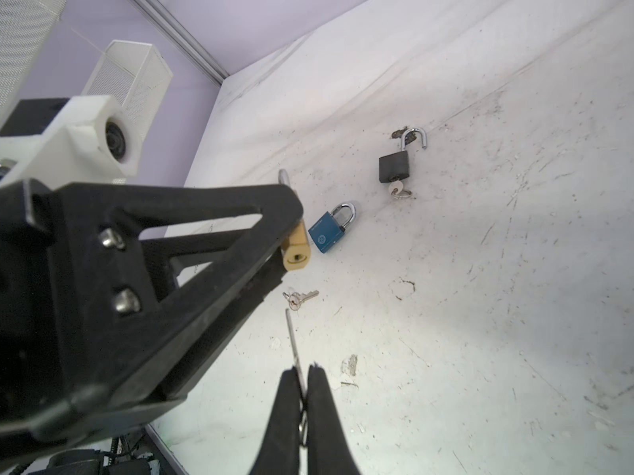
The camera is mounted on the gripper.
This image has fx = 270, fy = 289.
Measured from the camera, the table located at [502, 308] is 219 mm away.
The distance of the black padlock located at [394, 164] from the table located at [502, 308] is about 164 mm.
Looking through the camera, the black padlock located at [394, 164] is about 303 mm away.
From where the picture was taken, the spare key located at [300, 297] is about 327 mm away.
